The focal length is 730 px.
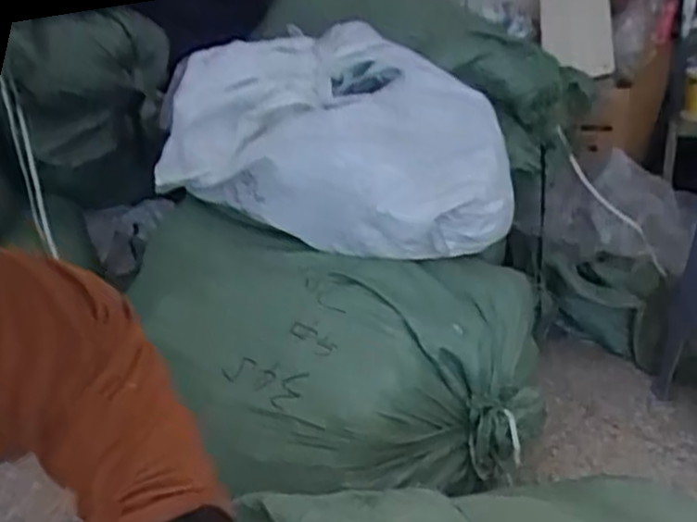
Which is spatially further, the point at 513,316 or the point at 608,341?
the point at 608,341

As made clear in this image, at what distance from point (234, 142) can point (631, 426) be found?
888 mm

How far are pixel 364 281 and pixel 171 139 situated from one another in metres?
0.483

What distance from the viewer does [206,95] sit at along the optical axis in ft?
4.544

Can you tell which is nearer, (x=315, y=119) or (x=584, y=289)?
(x=315, y=119)

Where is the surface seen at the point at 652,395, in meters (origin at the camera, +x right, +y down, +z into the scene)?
(0.584, 0.259, 1.406)

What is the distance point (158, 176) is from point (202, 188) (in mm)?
97

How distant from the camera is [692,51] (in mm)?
1725

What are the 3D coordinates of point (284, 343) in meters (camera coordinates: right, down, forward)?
(-0.096, 0.123, 1.086)

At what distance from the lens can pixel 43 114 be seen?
1.439m

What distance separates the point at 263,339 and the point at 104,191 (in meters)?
0.976

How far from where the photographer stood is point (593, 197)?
5.287ft

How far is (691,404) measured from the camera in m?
1.340

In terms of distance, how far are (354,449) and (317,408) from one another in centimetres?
7.7

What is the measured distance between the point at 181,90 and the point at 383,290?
0.583m

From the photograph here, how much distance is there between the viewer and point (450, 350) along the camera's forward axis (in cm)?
108.3

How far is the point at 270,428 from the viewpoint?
41.54 inches

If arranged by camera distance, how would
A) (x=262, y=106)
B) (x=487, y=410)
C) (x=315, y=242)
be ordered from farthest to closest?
(x=262, y=106) > (x=315, y=242) > (x=487, y=410)

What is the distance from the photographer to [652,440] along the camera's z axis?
1284 mm

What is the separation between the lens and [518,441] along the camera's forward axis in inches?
43.14

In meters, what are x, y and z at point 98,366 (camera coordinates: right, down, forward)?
(-0.127, 0.054, 0.373)

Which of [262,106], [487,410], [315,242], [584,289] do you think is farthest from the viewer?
[584,289]
